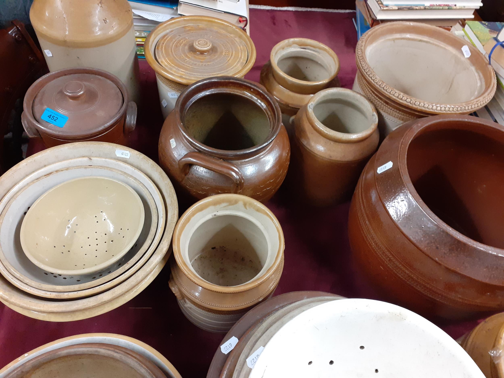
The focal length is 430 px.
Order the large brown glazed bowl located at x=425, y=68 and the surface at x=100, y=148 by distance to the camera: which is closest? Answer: The surface at x=100, y=148.
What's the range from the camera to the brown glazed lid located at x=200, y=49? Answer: 83.1 cm.
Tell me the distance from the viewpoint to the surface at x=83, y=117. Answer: 73.4 cm.
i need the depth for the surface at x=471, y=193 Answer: 76.4 cm.
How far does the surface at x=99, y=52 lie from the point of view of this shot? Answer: 79.9 cm.
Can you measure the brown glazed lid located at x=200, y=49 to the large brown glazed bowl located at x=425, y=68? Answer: 47.7 cm.
